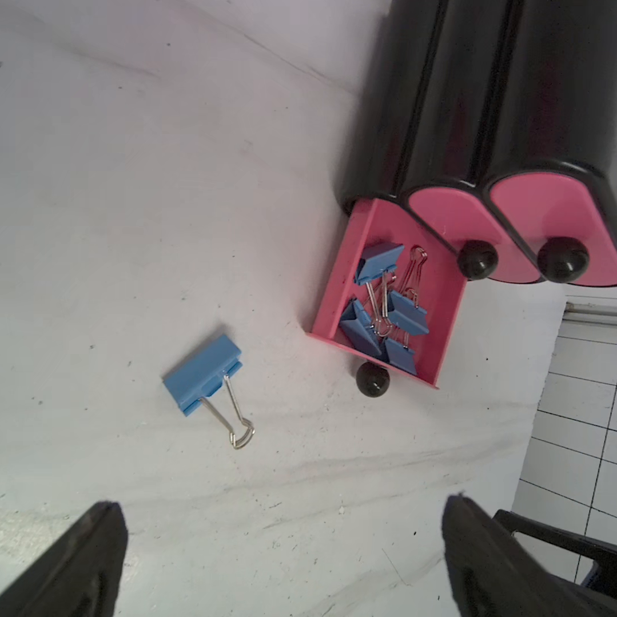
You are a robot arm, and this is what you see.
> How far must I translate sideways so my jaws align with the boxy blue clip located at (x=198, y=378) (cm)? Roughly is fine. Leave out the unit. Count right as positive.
-5
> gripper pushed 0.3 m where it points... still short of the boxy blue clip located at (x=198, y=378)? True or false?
false
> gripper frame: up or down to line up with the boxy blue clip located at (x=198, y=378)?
down
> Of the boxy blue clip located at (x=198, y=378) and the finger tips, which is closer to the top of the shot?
the boxy blue clip located at (x=198, y=378)
